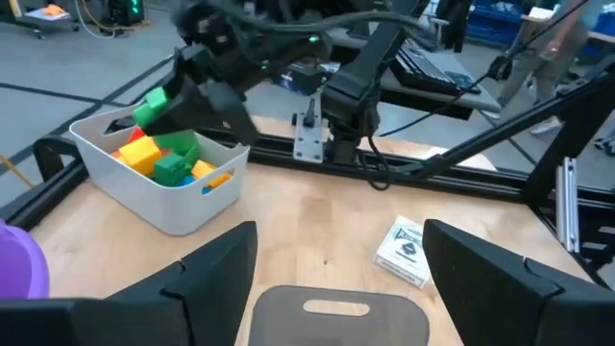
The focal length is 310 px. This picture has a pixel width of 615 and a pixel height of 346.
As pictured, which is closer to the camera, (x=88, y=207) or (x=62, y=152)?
(x=88, y=207)

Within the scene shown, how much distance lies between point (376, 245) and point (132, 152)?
1.087 ft

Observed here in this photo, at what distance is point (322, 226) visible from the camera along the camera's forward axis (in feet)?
1.41

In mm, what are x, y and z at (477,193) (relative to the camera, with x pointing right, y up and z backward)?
(298, -31, -553)

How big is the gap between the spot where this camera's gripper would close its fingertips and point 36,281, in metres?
0.17

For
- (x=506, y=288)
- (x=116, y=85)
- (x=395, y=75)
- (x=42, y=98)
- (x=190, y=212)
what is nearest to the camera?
(x=506, y=288)

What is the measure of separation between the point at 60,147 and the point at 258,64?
12.58 inches

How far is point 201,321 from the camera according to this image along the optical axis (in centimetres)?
6.5

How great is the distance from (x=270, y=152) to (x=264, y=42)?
0.806 feet

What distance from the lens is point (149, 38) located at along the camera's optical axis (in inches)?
145.66

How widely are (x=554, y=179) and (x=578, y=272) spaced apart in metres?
0.16

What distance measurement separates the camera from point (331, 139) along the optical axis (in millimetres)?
537

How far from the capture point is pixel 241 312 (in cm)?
9.0

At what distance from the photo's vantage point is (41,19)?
10.305 ft

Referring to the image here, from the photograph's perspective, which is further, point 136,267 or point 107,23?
point 107,23

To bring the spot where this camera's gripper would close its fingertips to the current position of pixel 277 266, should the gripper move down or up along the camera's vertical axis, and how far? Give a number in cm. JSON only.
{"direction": "down", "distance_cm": 8.6}

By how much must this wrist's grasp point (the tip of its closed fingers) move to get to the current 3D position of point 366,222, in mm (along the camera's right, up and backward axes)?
(72, -48, -341)

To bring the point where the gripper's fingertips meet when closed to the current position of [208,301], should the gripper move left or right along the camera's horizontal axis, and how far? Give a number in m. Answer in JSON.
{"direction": "left", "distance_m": 0.033}

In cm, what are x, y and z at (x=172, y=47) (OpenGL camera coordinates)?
(-161.4, 151.0, -362.4)

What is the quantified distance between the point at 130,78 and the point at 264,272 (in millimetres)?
3010

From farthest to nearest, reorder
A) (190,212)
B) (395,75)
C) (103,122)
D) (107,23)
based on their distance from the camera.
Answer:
(107,23) → (395,75) → (103,122) → (190,212)

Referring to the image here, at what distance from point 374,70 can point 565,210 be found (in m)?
0.38

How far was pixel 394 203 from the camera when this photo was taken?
1.637 feet

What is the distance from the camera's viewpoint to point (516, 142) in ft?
10.10

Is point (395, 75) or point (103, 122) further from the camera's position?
point (395, 75)

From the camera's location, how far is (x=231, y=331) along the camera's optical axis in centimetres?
8.2

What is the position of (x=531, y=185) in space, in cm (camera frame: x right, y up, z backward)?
(39.5, -1.7, -54.9)
